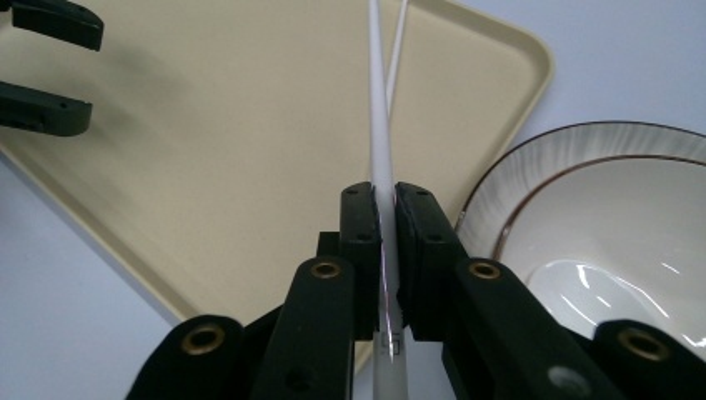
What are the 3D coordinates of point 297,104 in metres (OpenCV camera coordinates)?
(-0.043, -0.076, 0.284)

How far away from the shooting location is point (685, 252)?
197 mm

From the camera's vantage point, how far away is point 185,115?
0.922ft

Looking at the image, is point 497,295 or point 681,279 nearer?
point 497,295

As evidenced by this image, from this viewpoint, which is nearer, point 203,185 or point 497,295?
point 497,295

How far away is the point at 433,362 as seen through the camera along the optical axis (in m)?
0.200

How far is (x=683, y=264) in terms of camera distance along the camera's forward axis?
0.648 feet

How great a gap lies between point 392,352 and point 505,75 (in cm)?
26.0

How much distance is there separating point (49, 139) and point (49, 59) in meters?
0.087

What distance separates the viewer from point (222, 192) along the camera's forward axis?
25.6 cm

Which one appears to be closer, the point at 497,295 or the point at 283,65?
the point at 497,295

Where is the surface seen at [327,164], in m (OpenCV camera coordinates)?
(-0.017, -0.026, 0.260)

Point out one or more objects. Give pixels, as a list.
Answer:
- white chopstick (380, 142)

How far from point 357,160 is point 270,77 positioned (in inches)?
4.28

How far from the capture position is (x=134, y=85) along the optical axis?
0.294 metres

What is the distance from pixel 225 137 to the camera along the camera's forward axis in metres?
0.273

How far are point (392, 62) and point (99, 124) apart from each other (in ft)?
0.771

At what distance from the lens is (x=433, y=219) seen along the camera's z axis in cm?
8.7
